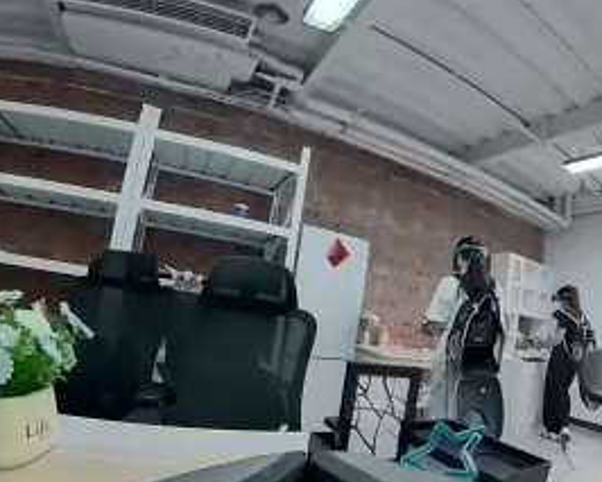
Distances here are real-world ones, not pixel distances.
The straight-line distance between point (365, 191) and point (134, 78) is 2.13 meters.
The distance from the camera to point (365, 191) comes out to 3.11 meters.
Point (207, 127) appears at a camera distance of 2.61 meters.
The distance of point (69, 93) from point (82, 200) is about 1.09 meters.
From the lens, point (69, 93) is about 2.24 meters away.
Between point (134, 78) and point (82, 200), the object deeper in the scene is point (134, 78).
Between point (557, 193) and point (64, 105), the one that lies farther from the camera is point (557, 193).
